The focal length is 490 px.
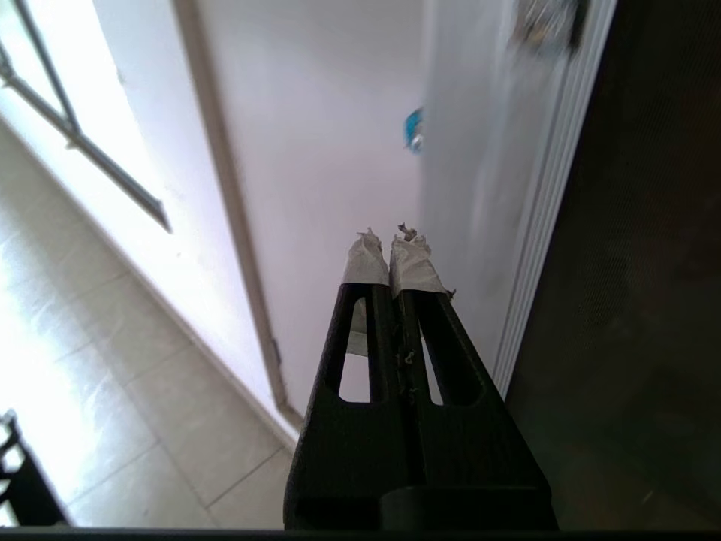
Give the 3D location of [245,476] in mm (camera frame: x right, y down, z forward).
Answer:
(-357, 635, 1473)

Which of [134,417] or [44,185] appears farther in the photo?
[44,185]

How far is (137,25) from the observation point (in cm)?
85.6

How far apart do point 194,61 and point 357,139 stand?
38.7cm

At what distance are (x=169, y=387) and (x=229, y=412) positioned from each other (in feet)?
0.88

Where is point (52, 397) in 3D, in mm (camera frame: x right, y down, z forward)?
(-1123, 460, 1710)

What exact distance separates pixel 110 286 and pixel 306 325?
4.795 ft

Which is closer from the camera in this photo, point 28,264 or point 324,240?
point 324,240

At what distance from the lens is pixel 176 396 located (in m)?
1.70

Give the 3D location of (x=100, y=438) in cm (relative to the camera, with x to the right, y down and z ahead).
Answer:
(-87.9, 56.6, 159.2)

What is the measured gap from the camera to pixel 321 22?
54.8 centimetres

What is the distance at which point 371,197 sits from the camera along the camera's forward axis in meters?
0.63

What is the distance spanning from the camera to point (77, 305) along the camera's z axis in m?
2.02

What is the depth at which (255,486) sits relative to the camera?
145.2 cm

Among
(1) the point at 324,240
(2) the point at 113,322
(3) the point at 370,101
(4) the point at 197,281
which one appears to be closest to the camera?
(3) the point at 370,101

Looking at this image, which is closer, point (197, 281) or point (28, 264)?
point (197, 281)

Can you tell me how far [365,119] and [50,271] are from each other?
2125 mm

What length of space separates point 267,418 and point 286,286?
72.3cm

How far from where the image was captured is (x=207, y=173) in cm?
93.4

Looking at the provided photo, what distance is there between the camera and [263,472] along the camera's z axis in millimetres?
1481

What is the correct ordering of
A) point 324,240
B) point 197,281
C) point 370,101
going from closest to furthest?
point 370,101 < point 324,240 < point 197,281

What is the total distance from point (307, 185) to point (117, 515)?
1.27 metres

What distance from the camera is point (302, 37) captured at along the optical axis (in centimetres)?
58.4
